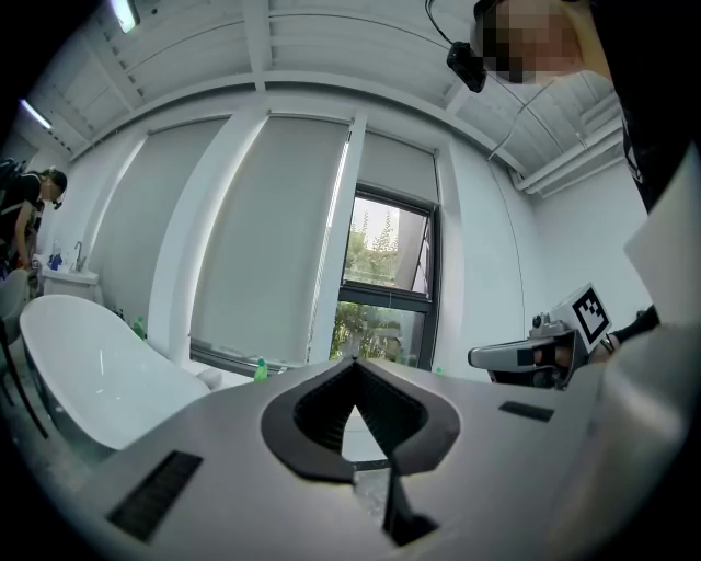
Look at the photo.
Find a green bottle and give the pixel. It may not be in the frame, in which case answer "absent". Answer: (x=260, y=370)
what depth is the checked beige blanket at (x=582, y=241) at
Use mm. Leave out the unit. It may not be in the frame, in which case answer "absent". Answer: absent
